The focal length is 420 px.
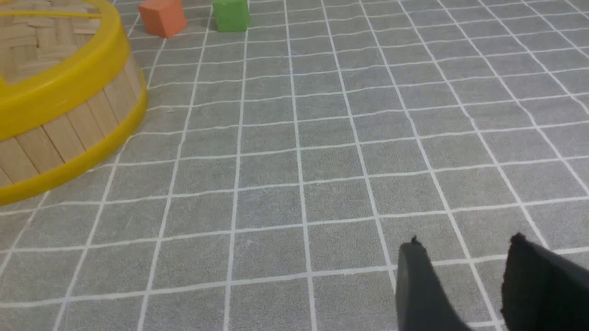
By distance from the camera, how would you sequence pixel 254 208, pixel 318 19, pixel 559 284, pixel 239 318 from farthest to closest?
pixel 318 19
pixel 254 208
pixel 239 318
pixel 559 284

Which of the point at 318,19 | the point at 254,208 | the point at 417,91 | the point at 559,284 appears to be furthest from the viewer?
the point at 318,19

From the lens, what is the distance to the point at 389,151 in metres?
0.336

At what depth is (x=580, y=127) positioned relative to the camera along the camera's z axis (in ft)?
1.112

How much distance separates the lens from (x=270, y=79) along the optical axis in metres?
0.430

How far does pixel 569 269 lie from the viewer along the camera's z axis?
9.5cm

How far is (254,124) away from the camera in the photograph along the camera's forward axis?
0.376 m

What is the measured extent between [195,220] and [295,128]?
0.123 meters

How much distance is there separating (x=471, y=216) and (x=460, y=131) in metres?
0.092

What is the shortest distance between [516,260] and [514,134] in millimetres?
262

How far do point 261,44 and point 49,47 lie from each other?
0.223 metres

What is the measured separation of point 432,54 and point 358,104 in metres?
0.118

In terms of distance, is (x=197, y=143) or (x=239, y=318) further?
(x=197, y=143)

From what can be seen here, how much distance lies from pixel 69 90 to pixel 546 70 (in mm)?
419

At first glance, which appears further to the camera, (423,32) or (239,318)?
(423,32)

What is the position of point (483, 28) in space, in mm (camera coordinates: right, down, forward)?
(213, -160, 474)

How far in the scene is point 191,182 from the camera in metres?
0.327

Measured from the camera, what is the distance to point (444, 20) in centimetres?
49.4

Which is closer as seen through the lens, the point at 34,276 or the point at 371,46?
the point at 34,276

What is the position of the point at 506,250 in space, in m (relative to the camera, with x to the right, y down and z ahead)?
(0.132, 0.051, 0.261)

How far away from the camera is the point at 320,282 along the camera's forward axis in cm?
25.5

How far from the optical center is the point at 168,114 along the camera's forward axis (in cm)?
39.7

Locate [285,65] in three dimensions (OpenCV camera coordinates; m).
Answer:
(-0.010, -0.112, 0.450)
